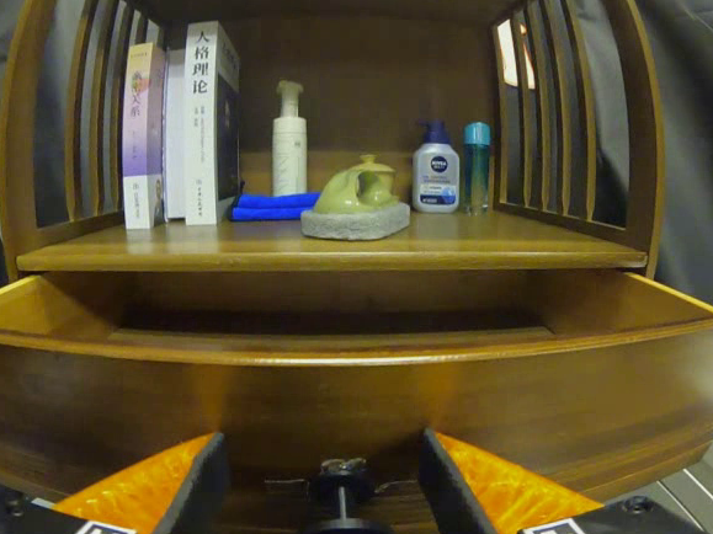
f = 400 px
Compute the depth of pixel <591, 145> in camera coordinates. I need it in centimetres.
35
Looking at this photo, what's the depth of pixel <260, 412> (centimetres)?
13
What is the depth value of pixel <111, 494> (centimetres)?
8
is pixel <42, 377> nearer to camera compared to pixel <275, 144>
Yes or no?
yes
